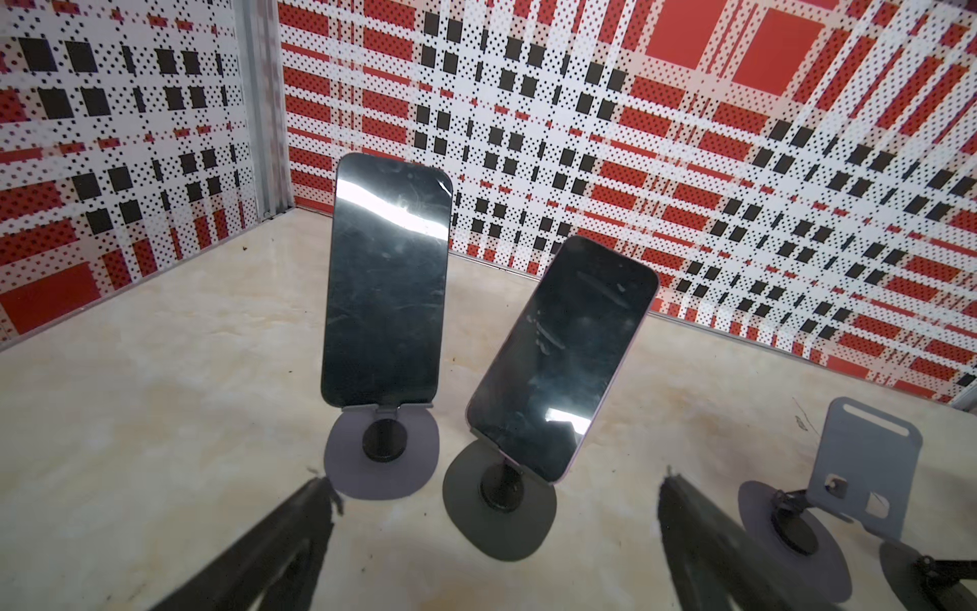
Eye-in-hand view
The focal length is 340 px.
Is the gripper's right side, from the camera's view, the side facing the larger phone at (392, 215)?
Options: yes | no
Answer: no
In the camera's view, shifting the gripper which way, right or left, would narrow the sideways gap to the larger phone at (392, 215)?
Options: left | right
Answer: left
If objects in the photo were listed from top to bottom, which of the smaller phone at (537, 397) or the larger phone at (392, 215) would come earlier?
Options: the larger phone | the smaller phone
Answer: the larger phone
